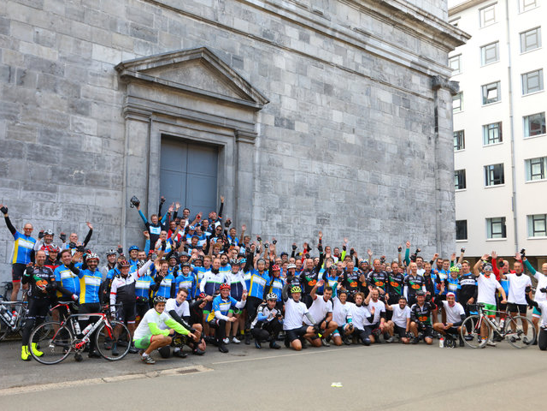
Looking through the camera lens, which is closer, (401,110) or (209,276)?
(209,276)

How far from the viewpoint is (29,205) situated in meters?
11.8

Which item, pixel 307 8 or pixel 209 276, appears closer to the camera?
pixel 209 276

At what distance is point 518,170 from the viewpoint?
33.6m

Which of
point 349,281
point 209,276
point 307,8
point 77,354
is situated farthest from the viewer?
point 307,8

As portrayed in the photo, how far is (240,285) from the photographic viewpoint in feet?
39.0

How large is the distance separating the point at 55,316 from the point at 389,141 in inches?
540

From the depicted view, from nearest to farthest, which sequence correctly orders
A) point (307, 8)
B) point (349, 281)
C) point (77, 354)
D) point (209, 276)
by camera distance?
point (77, 354) < point (209, 276) < point (349, 281) < point (307, 8)

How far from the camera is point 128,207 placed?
43.1 ft

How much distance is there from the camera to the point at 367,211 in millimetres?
18632

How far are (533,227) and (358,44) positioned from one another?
20.4 m

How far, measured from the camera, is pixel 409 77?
20.9 meters

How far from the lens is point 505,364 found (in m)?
9.49

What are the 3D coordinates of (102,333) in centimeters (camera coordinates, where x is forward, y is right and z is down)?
(938, -305, 229)

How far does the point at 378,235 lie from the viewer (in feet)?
61.7

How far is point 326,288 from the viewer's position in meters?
12.1

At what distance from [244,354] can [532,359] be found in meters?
5.57

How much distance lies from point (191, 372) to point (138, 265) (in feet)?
9.41

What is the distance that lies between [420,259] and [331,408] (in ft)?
28.3

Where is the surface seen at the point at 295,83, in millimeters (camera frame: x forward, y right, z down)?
(17139, 713, -3987)

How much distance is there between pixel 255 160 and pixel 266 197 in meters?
1.17

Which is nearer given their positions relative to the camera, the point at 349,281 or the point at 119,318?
the point at 119,318

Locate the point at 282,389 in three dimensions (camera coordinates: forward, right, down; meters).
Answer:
(7.28, 0.12, 2.55)
